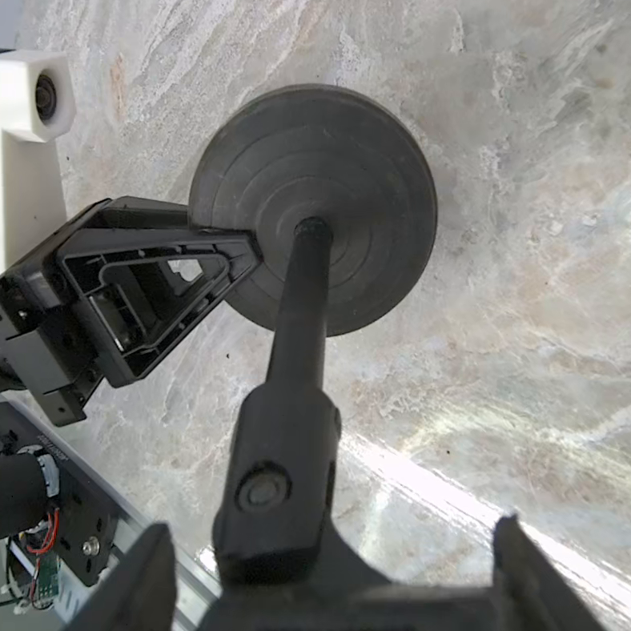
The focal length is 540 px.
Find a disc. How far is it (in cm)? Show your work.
Pixel: (311, 152)
Edge pixels: (265, 94), (367, 323)
Apparent size = √((367 − 265)² + (323 − 94)²) = 251 px
Real size ≈ 10.7 cm
Depth = focal length × real size ÷ apparent size = 540 × 10.7 ÷ 251 = 23.0 cm
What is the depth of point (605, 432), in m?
0.271
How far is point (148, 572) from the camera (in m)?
0.081
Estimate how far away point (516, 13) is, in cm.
31.0
